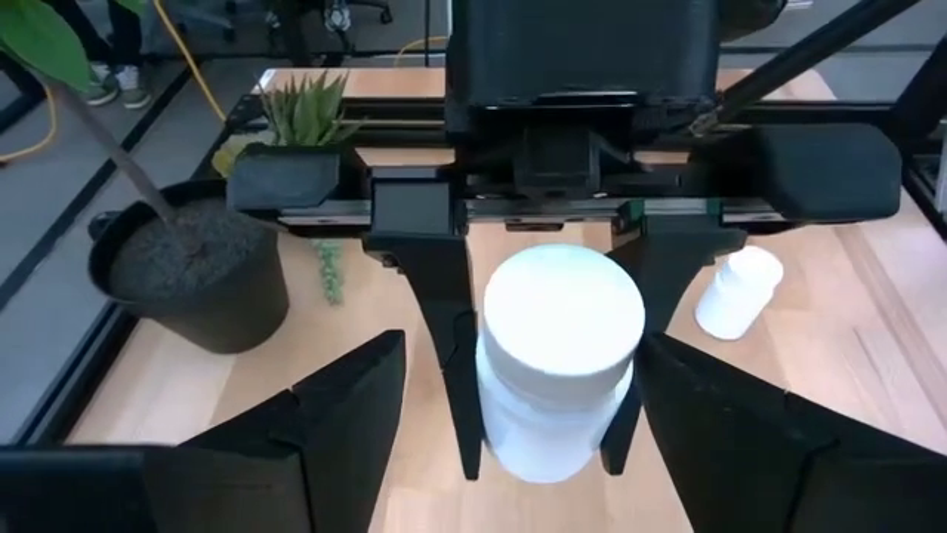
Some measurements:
Q1. If the gripper picked up the bottle at (564, 305), would it bring it closer to the camera or farther from the camera to place it at the dark pot at (228, 316)?
A1. farther

Q2. Getting the dark pot at (228, 316) to the bottle at (564, 305) means moving it which way on screen, right or left?
A2. right

